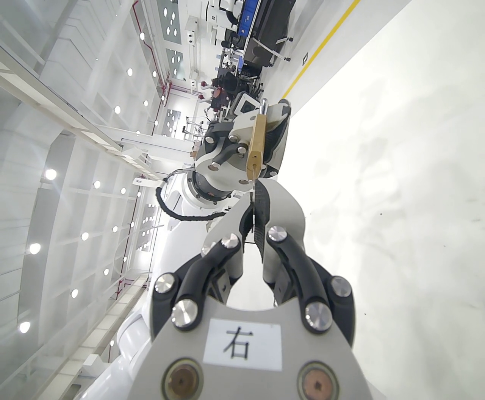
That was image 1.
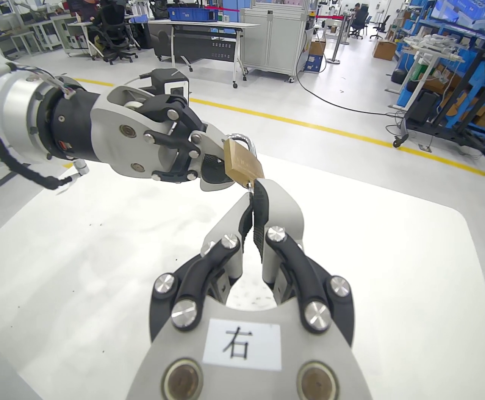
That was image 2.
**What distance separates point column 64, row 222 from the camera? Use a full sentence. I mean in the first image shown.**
Along the camera's viewing axis, point column 64, row 222 is 3.10 meters out.

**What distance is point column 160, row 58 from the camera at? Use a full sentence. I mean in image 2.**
The camera is separated from point column 160, row 58 by 3.48 meters.

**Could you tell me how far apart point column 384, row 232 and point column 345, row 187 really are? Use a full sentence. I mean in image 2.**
The distance separating point column 384, row 232 and point column 345, row 187 is roughly 0.12 meters.

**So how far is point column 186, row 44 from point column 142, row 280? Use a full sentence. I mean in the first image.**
Point column 142, row 280 lies at a distance from point column 186, row 44 of about 7.64 meters.

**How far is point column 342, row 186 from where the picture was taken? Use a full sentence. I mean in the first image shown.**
Point column 342, row 186 lies at roughly 0.36 meters from the camera.

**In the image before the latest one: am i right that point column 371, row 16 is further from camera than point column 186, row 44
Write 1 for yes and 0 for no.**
0

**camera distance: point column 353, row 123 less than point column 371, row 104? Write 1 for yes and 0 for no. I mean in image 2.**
1

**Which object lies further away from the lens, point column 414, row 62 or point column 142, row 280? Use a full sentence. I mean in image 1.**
Between point column 414, row 62 and point column 142, row 280, the greater distance from the camera belongs to point column 142, row 280.

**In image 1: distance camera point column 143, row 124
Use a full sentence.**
As far as I can tell, point column 143, row 124 is 5.31 meters from the camera.

